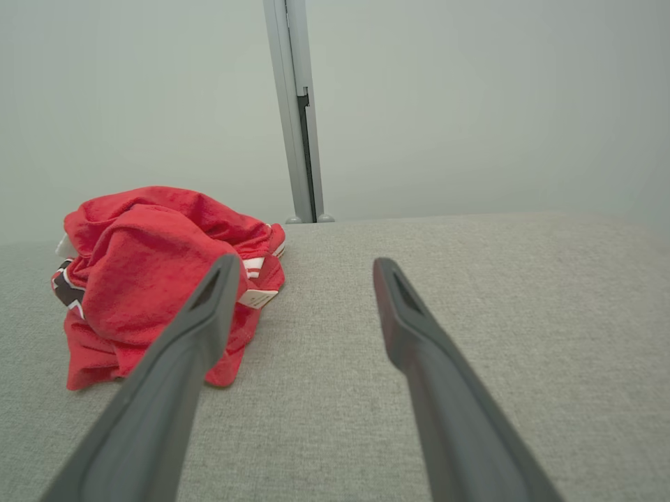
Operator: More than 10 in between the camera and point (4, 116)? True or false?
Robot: True
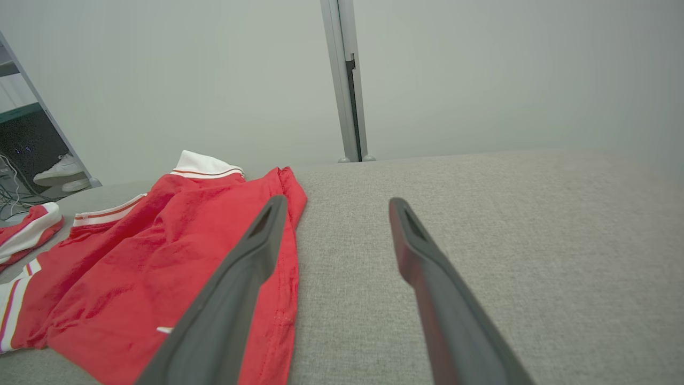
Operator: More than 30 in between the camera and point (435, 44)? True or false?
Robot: False
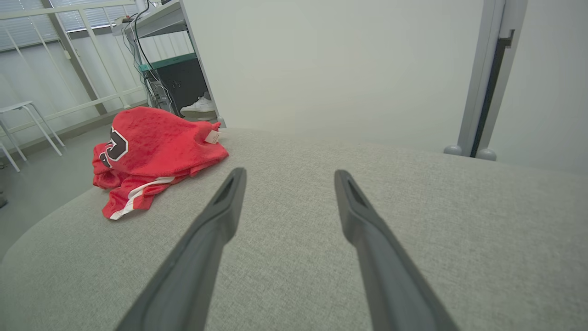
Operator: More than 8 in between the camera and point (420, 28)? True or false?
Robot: True
